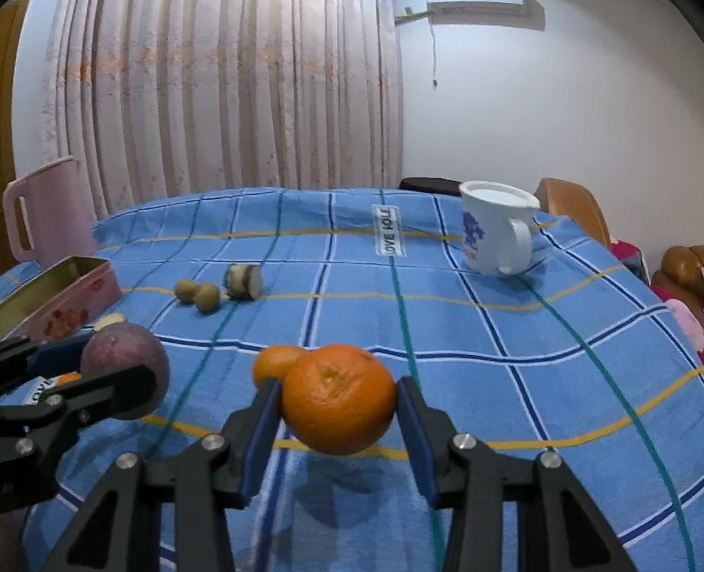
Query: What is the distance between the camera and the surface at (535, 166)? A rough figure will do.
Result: It's 193 cm away.
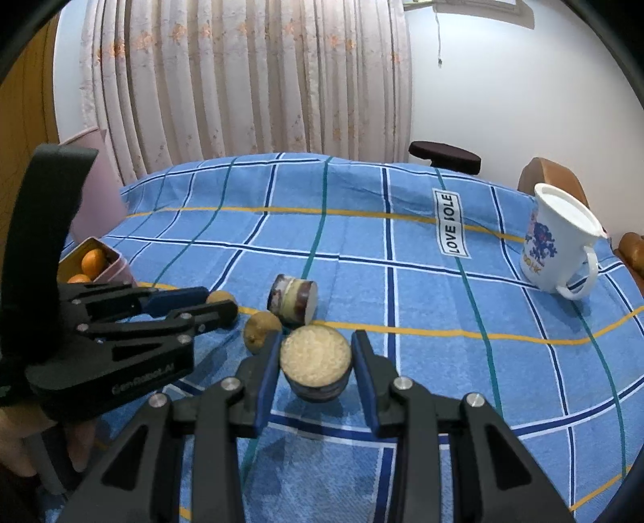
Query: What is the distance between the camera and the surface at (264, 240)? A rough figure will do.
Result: It's 27 cm away.
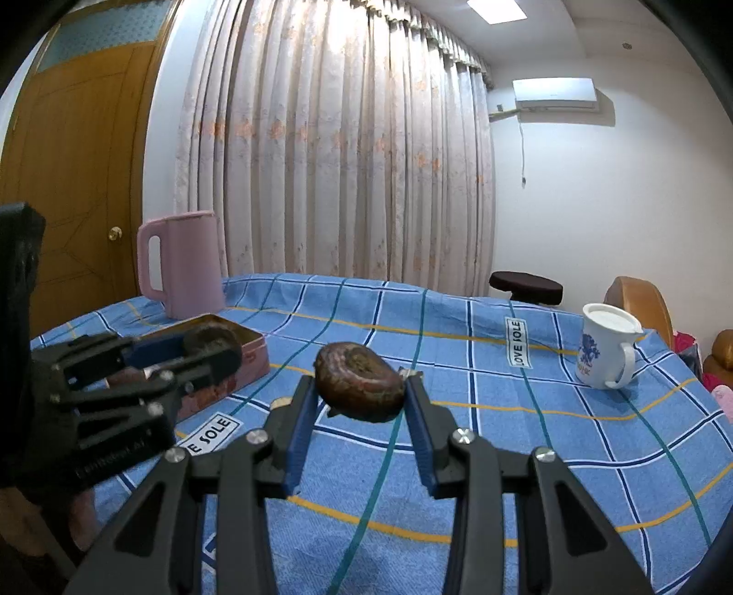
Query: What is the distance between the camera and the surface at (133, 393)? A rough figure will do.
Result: It's 8 cm away.
